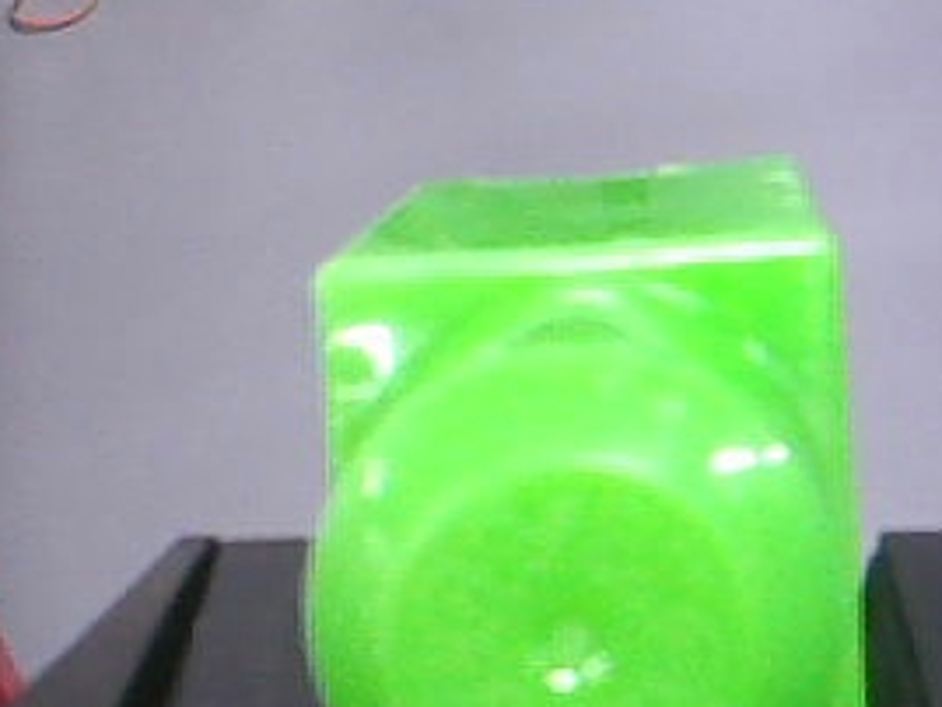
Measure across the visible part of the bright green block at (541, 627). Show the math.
True size ≈ 2.8 cm
Opposite edges: (306, 640), (862, 611)
Size in the image = sqrt((862 - 306)^2 + (640 - 611)^2) = 557 px
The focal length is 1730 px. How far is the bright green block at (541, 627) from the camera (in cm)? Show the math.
Depth = focal length * true size / size in the image = 1730 * 2.8 / 557 = 8.7 cm
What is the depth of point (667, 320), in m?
0.096
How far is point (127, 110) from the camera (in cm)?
200.9
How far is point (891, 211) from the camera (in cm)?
175.9
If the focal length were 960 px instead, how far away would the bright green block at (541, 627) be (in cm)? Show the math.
Depth = focal length * true size / size in the image = 960 * 2.8 / 557 = 4.8 cm
